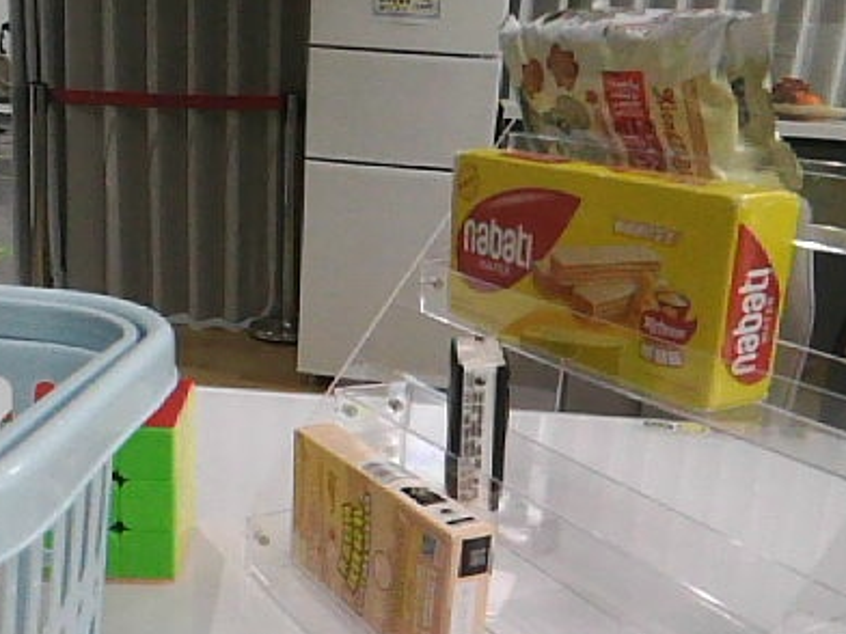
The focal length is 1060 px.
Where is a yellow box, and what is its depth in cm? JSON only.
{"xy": [648, 279], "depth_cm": 46.3}
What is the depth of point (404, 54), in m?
3.174
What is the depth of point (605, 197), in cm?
47.8
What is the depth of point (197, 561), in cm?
61.2
